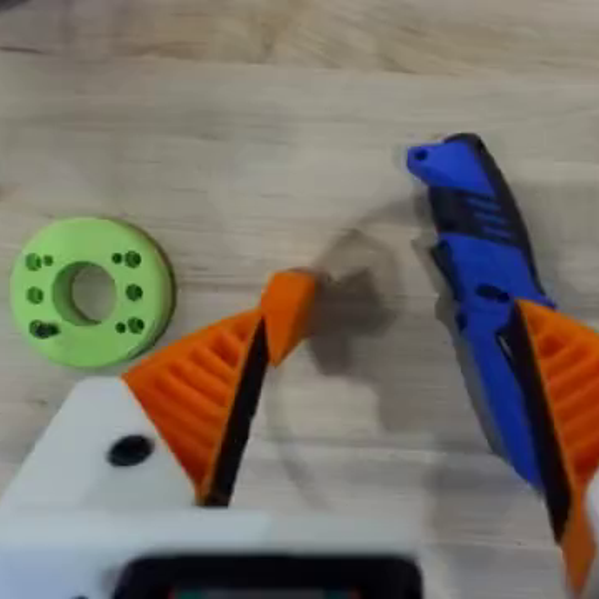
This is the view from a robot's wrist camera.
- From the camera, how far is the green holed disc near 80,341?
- ~0.353 m.
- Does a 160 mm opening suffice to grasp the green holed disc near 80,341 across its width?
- Yes.
